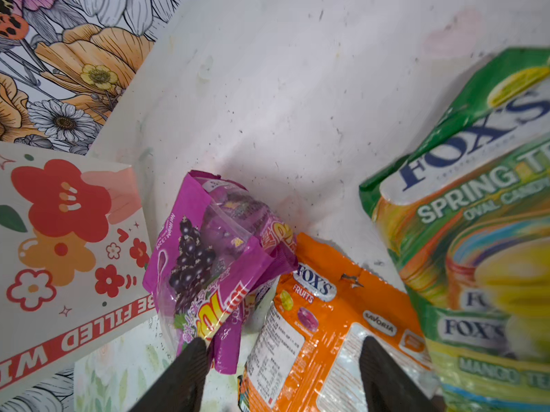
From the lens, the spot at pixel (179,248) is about twenty-one centimetres away.
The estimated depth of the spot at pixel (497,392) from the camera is ten centimetres.
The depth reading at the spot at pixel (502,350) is ten centimetres.
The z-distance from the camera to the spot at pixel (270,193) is twenty-four centimetres.
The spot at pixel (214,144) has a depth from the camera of thirty-one centimetres.
